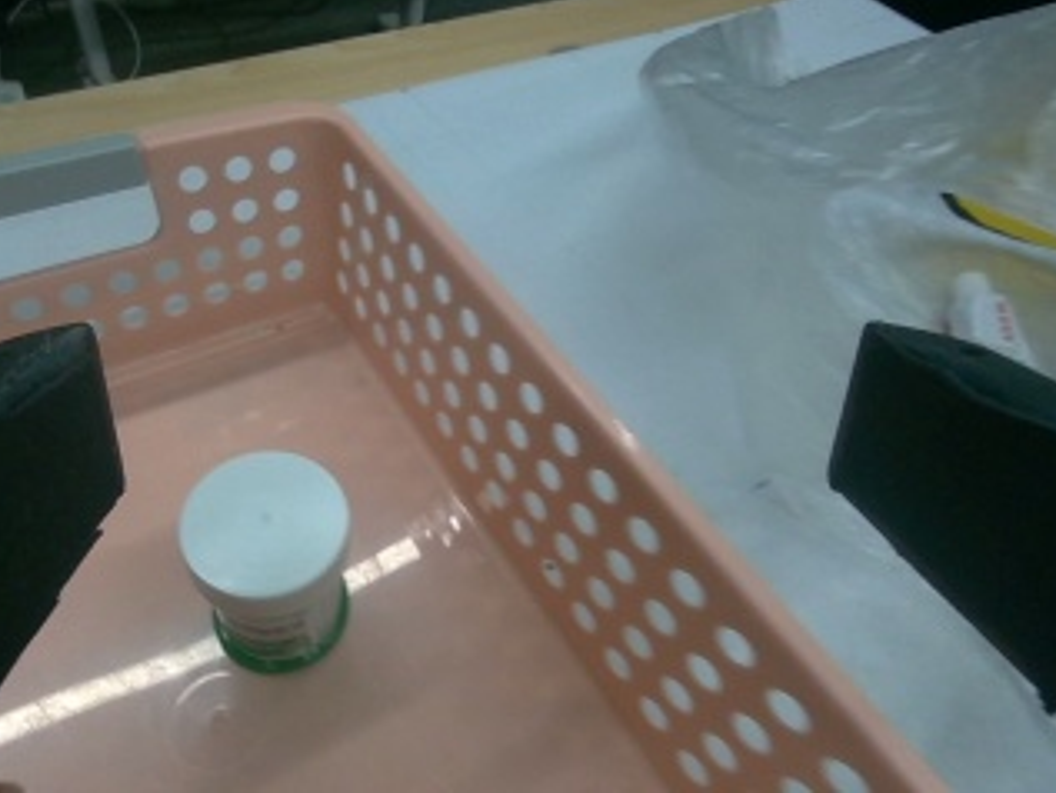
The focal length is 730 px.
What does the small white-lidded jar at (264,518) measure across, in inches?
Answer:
1.4 inches
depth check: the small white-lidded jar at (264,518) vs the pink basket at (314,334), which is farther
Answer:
The pink basket
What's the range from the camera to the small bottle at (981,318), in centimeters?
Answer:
30.9 centimeters
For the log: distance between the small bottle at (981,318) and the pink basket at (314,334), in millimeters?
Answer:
283 millimeters
